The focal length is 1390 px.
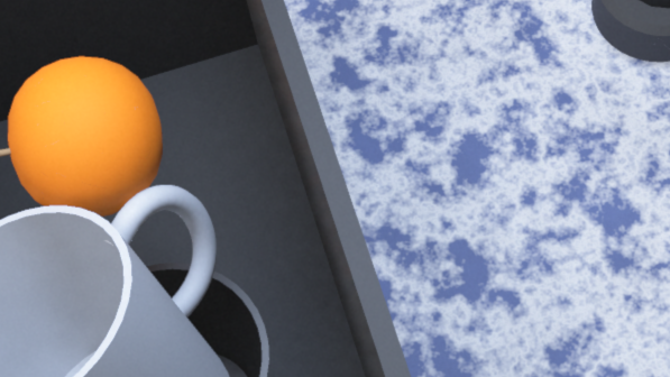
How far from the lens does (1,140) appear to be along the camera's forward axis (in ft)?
2.440

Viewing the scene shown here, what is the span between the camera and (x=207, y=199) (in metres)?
0.720

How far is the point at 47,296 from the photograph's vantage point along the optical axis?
565 mm

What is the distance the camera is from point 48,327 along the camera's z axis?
575 mm

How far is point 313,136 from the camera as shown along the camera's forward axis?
0.486 m

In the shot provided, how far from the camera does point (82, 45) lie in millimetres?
708

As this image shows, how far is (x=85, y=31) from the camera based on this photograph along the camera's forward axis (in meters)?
0.698

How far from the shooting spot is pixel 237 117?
738mm

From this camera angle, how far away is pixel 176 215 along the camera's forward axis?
0.717m
